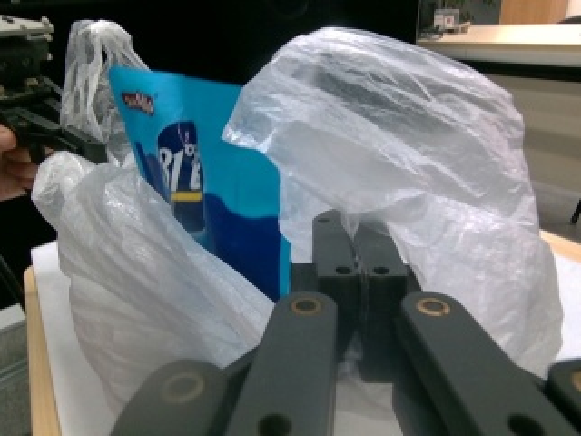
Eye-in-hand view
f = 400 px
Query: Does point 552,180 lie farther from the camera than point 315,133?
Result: yep
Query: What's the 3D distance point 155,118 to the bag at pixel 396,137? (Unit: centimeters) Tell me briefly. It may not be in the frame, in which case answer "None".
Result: Roughly 15.6 cm.
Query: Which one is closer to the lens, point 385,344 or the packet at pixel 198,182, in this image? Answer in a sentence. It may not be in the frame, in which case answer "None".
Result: Point 385,344 is nearer the lens.
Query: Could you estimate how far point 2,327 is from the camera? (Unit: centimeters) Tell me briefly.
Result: Approximately 144.2 cm.
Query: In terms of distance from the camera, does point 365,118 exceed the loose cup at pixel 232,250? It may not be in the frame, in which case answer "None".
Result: None
